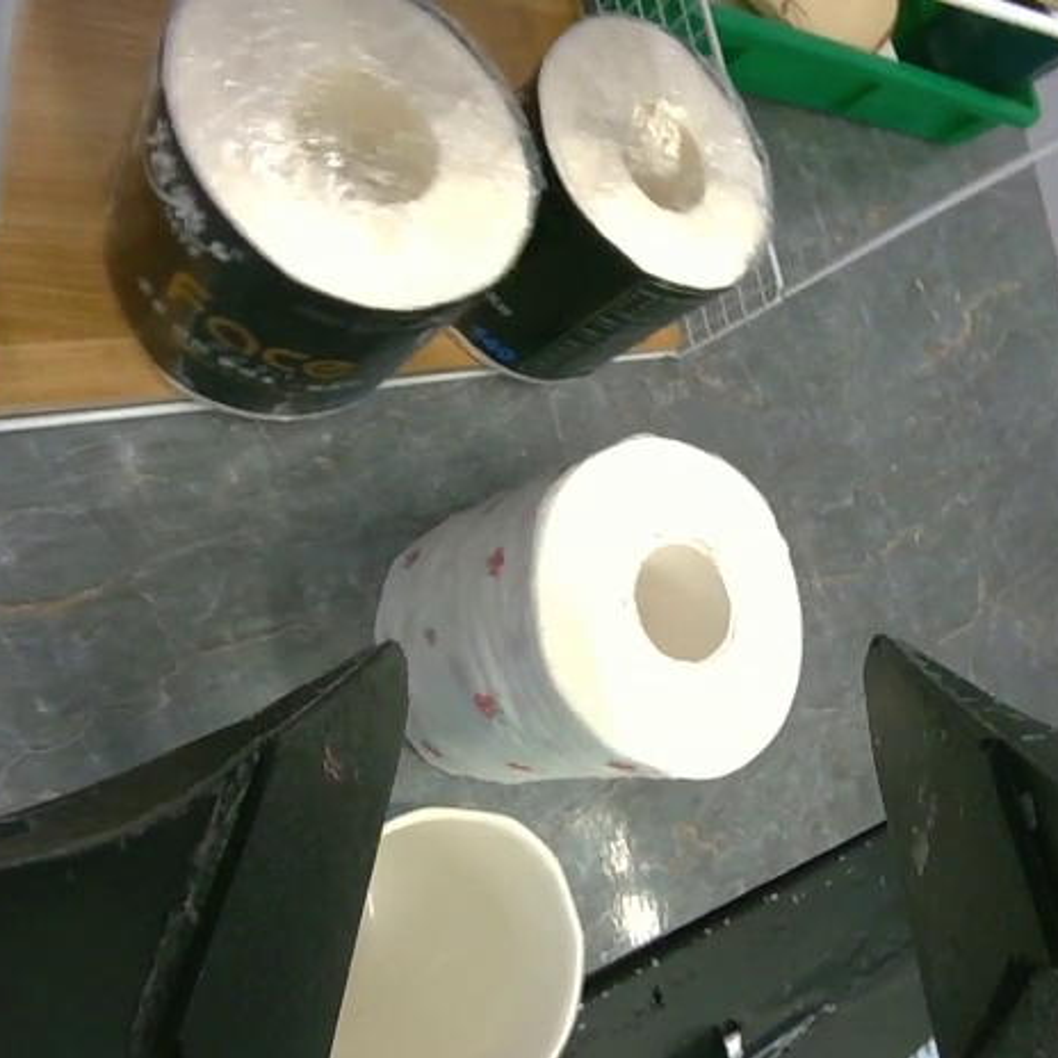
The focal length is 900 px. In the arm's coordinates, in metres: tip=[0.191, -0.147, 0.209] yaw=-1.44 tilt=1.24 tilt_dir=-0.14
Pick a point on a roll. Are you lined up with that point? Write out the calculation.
Roll: at (598, 625)
Spot straight below the gripper: (277, 729)
Offset right in the image ≈ 0.054 m
Offset up in the image ≈ 0.024 m
Image right, in the arm's axes = (cos(yaw), sin(yaw)) = (cos(-1.44), sin(-1.44)) = (0.130, -0.991)
Image up, in the arm's axes = (-sin(yaw), cos(yaw)) = (0.991, 0.130)
Move = offset right × image right + offset up × image up = 0.054 × (0.130, -0.991) + 0.024 × (0.991, 0.130) = (0.031, -0.050) m
Goal = tip + move = (0.191, -0.147) + (0.031, -0.050) = (0.222, -0.197) m
Distance to move = √(0.031² + (-0.050)²) = 0.059 m
Lined up (within 0.02 m)? 0.059 ≥ 0.02, so no
